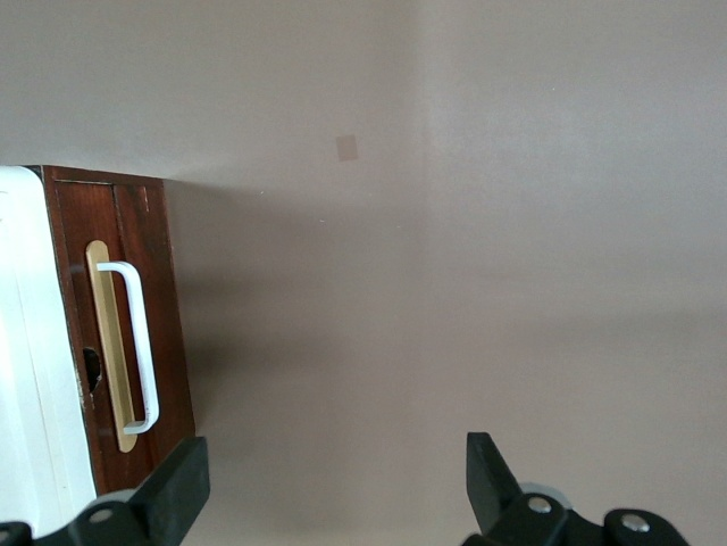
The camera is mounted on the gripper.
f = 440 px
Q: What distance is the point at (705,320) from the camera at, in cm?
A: 59.4 centimeters, roughly.
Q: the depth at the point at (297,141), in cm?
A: Its depth is about 54.3 centimeters.
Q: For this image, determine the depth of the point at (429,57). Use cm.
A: That's 52.7 centimeters.
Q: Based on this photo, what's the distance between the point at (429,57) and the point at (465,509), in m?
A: approx 0.617 meters
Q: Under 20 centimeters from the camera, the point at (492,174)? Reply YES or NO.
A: NO
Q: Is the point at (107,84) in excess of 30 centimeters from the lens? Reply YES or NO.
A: YES
